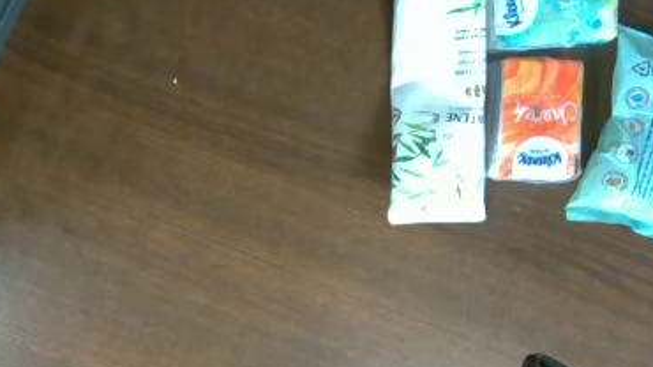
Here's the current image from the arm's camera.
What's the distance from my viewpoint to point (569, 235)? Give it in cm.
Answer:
41.0 centimetres
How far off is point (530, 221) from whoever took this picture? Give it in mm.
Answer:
406 millimetres
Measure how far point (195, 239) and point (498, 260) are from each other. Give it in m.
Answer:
0.203 metres
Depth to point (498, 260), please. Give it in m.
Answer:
0.404 metres
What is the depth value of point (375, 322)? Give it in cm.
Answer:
39.5 centimetres
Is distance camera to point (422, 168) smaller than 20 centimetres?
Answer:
nope
